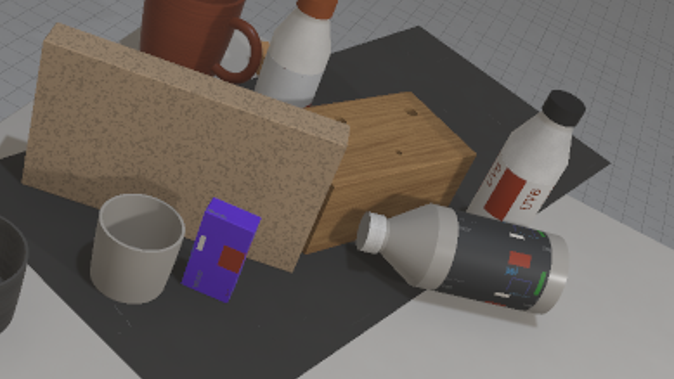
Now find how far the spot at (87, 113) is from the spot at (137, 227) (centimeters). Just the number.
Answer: 8.4
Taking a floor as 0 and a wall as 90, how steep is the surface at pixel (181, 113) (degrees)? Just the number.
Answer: 90
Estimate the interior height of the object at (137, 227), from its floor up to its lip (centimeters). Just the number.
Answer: 4.5
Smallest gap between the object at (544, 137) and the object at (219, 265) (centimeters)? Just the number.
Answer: 22.0
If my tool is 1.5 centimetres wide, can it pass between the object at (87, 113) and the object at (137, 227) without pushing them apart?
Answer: Yes.
